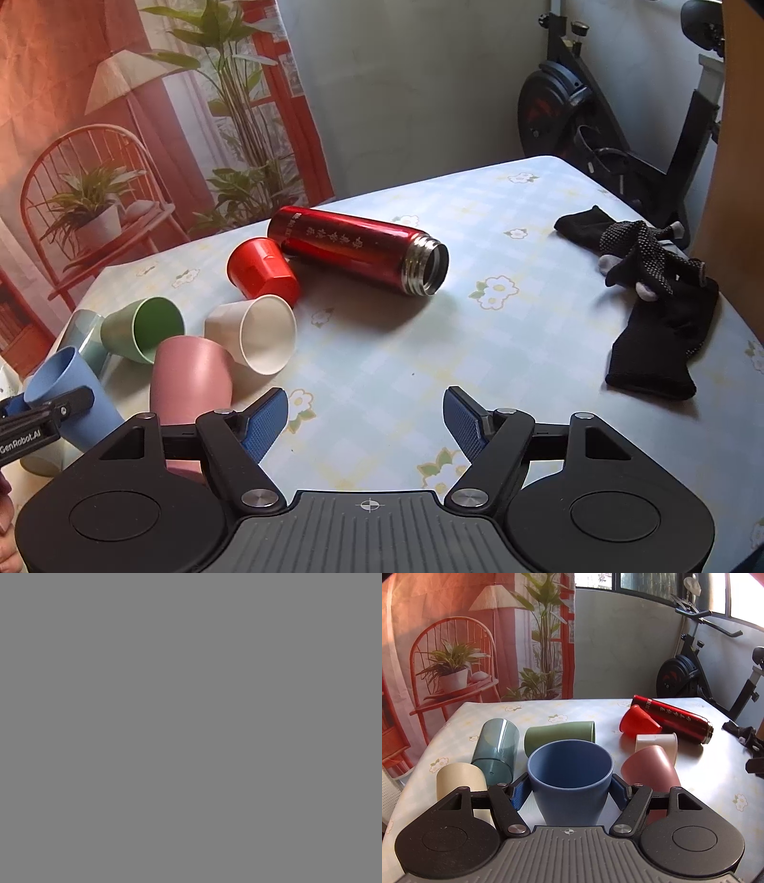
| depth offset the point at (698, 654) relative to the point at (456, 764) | 887 mm |
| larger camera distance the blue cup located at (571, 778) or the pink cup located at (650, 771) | The pink cup |
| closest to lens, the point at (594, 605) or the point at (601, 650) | The point at (594, 605) |
